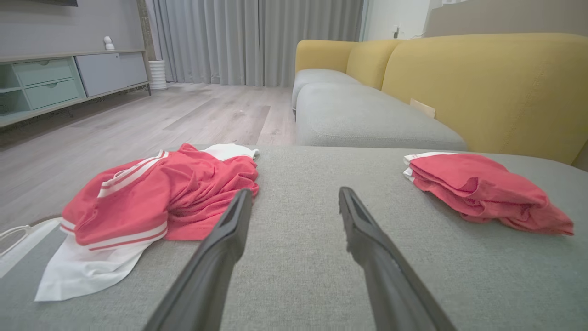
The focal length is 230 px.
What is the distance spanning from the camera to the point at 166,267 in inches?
9.01

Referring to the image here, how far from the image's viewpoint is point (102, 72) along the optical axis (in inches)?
76.49

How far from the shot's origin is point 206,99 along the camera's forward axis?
105.64 inches

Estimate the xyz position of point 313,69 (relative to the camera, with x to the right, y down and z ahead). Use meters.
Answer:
(0.247, -1.305, 2.751)

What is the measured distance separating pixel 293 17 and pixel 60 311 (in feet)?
13.10

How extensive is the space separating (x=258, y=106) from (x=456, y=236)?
2387 mm

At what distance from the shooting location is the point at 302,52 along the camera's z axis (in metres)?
2.73

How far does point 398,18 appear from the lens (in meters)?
2.10

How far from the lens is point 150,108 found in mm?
2190

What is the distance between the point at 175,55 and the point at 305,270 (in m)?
4.29

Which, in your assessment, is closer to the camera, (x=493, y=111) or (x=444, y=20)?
(x=493, y=111)

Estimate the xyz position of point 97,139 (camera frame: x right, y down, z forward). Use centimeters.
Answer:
(-132.3, -23.6, 146.4)

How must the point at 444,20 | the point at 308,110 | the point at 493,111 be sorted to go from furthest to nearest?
the point at 444,20, the point at 308,110, the point at 493,111

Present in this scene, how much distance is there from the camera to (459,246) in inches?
10.20

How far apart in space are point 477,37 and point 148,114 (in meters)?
2.36

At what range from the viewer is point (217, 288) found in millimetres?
65

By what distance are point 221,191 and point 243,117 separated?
6.083 ft

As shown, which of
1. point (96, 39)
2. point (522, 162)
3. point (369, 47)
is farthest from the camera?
point (96, 39)

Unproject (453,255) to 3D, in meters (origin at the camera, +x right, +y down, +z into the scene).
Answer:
(0.181, 0.092, 0.249)

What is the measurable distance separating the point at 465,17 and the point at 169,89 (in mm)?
3292

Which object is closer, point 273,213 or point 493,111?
point 273,213

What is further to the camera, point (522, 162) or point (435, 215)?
point (522, 162)

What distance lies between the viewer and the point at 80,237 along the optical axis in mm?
216
